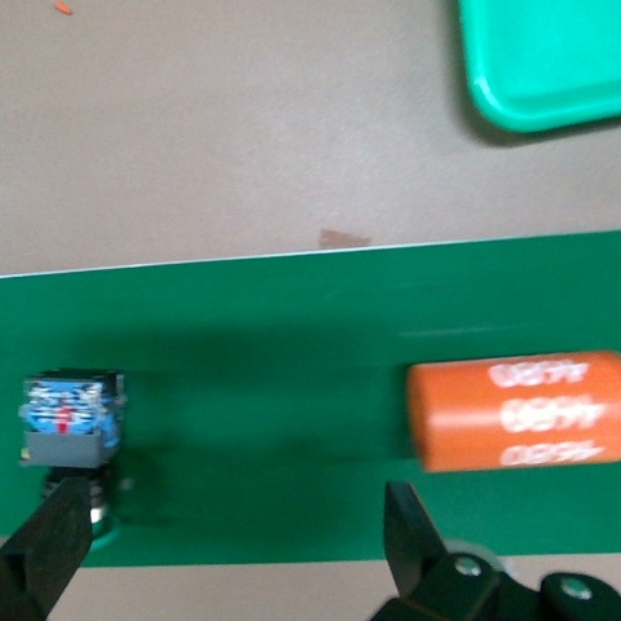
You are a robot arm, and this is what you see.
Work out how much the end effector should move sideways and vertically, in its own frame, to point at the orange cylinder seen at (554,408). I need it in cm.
11.6 centimeters right, then 2.1 centimeters up
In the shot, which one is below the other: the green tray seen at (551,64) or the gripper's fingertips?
The gripper's fingertips
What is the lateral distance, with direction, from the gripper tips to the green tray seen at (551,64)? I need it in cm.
16.2 centimeters right
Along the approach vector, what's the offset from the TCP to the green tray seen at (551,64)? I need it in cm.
Approx. 12.5 centimeters
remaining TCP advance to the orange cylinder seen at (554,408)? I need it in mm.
Approx. 25 millimeters
